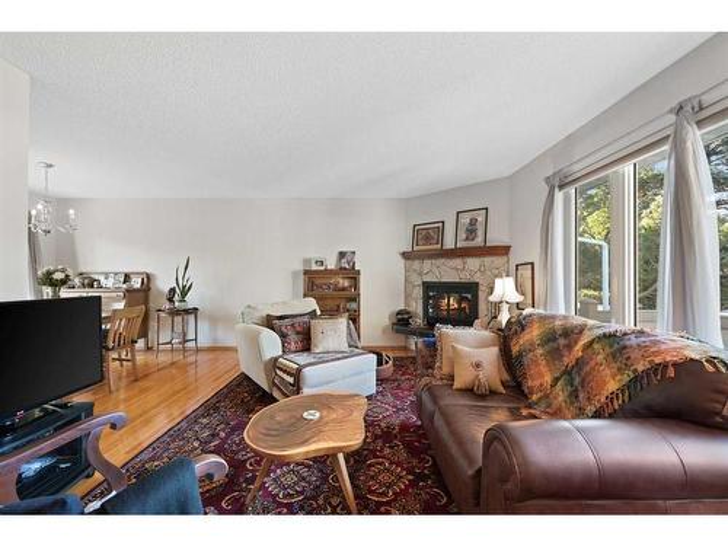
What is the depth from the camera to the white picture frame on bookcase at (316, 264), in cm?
484.8
